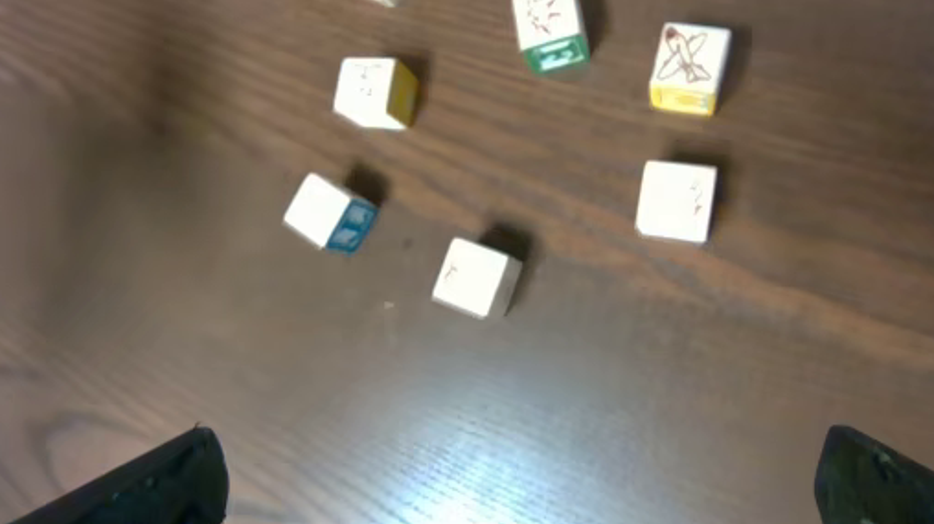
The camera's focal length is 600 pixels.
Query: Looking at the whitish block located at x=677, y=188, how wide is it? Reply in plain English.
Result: The true width of the whitish block located at x=677, y=188 is 3.0 cm.
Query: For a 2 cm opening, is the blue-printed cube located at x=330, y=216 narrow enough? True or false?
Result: false
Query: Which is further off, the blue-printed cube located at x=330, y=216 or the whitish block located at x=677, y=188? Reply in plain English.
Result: Of the blue-printed cube located at x=330, y=216 and the whitish block located at x=677, y=188, the camera is farther from the blue-printed cube.
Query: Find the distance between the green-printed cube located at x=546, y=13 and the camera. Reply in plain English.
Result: The range from the camera to the green-printed cube located at x=546, y=13 is 28.7 cm.
